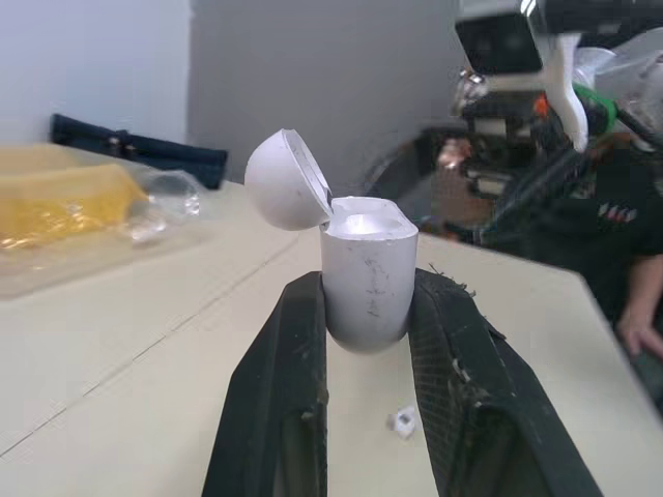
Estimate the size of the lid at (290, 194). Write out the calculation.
Real size ≈ 2.0 cm
Edge pixels: (264, 142), (307, 228)
Size in the image = sqrt((307 - 264)^2 + (228 - 142)^2) = 96 px
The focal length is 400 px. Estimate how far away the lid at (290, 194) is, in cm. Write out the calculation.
Distance = focal length * real size / size in the image = 400 * 2.0 / 96 = 8.3 cm
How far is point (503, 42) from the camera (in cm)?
19.6
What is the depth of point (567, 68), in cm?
19.9
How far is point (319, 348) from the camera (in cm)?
6.7
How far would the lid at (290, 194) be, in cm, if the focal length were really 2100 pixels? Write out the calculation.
Distance = focal length * real size / size in the image = 2100 * 2.0 / 96 = 43.8 cm
